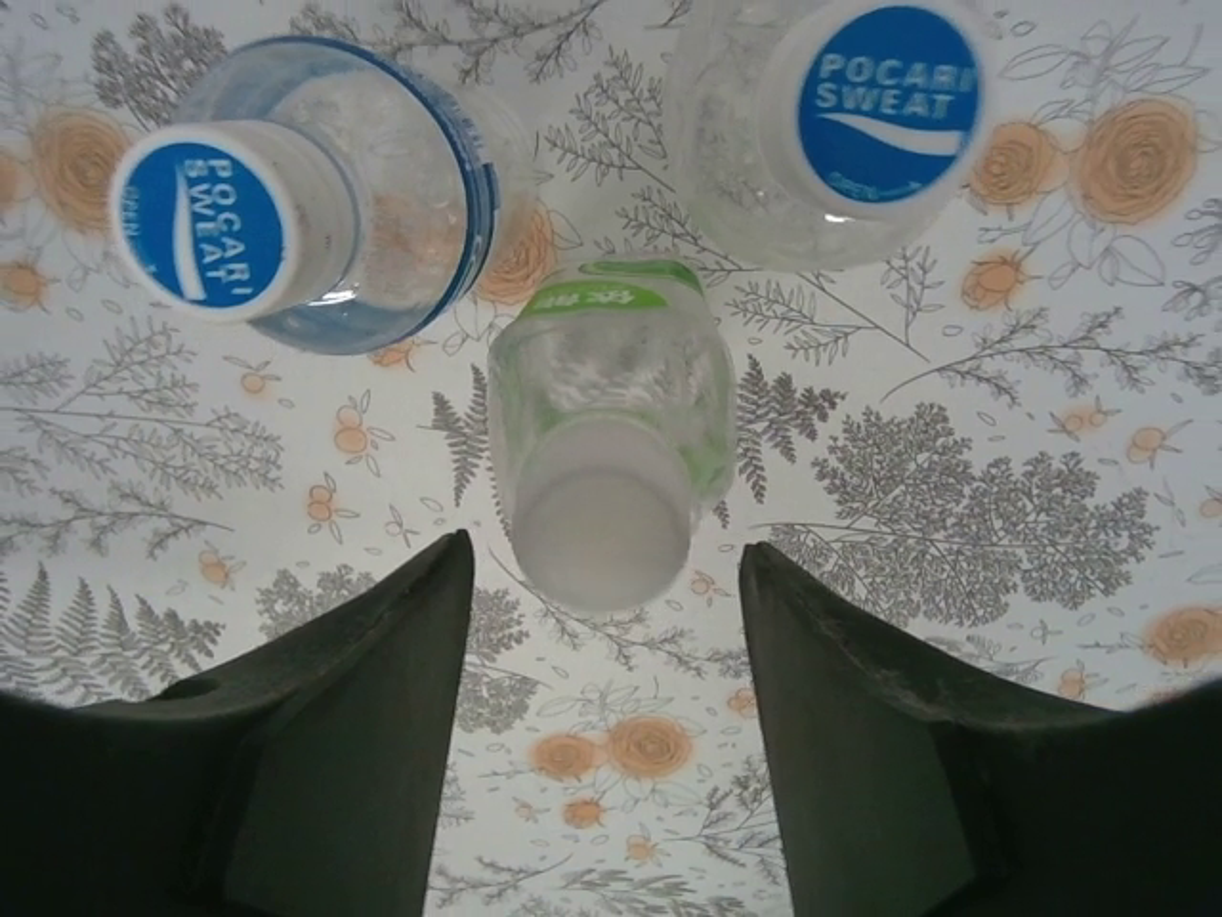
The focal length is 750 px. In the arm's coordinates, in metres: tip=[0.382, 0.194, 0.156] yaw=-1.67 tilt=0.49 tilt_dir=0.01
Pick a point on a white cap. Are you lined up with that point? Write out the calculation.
White cap: pixel (602, 533)
Where the gripper would land: (605, 552)
Error right in the picture ≈ 0.001 m
Error up in the picture ≈ 0.012 m
Picture right, in the arm's axes = (cos(yaw), sin(yaw)) = (cos(-1.67), sin(-1.67)) = (-0.099, -0.995)
Picture up, in the arm's axes = (-sin(yaw), cos(yaw)) = (0.995, -0.099)
Move = error right * picture right + error up * picture up = 0.001 * (-0.099, -0.995) + 0.012 * (0.995, -0.099) = (0.012, -0.002) m
Goal = tip + move = (0.382, 0.194) + (0.012, -0.002) = (0.394, 0.192) m
Length of the move = sqrt(0.012^2 + (-0.002)^2) = 0.012 m
Lined up (within 0.02 m)? 0.012 < 0.02, so yes
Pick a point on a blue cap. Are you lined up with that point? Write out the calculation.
Blue cap: pixel (201, 218)
Where the gripper would land: (605, 552)
Error right in the picture ≈ -0.060 m
Error up in the picture ≈ 0.064 m
Picture right, in the arm's axes = (cos(yaw), sin(yaw)) = (cos(-1.67), sin(-1.67)) = (-0.099, -0.995)
Picture up, in the arm's axes = (-sin(yaw), cos(yaw)) = (0.995, -0.099)
Move = error right * picture right + error up * picture up = -0.060 * (-0.099, -0.995) + 0.064 * (0.995, -0.099) = (0.070, 0.053) m
Goal = tip + move = (0.382, 0.194) + (0.070, 0.053) = (0.452, 0.247) m
Length of the move = sqrt(0.070^2 + 0.053^2) = 0.088 m
Lined up (within 0.02 m)? 0.088 >= 0.02, so no
